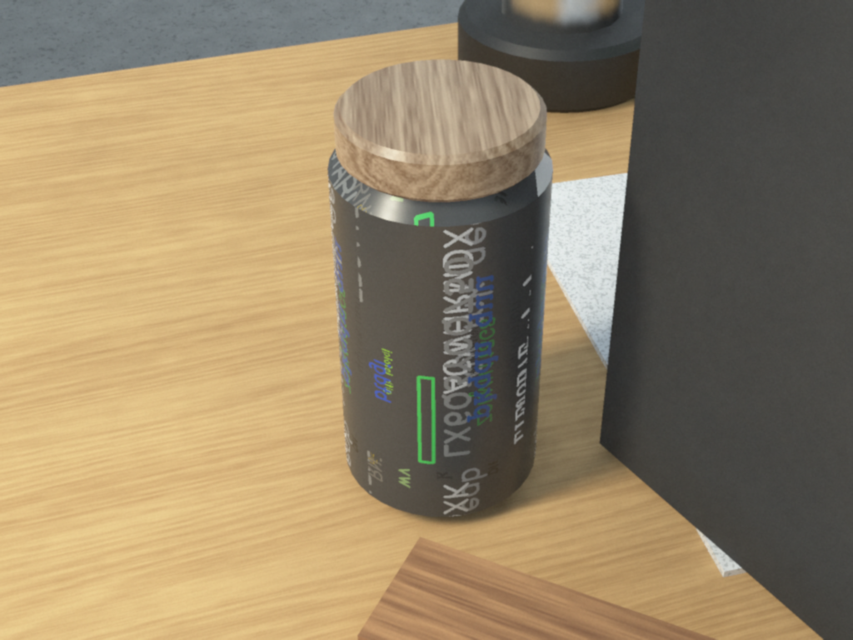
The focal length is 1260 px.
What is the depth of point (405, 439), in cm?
40.1
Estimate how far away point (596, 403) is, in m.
0.472
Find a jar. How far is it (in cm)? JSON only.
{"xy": [440, 281], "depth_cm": 36.0}
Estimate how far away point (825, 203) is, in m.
0.319
